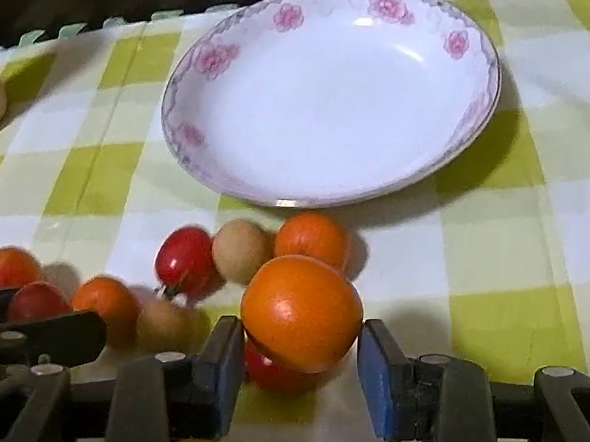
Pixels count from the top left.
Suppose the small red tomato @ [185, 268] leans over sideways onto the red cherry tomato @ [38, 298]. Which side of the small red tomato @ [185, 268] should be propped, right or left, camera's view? Left
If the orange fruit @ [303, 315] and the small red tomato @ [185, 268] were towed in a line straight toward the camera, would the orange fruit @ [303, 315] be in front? Yes
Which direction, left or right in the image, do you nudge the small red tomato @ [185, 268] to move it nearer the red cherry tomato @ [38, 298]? Left
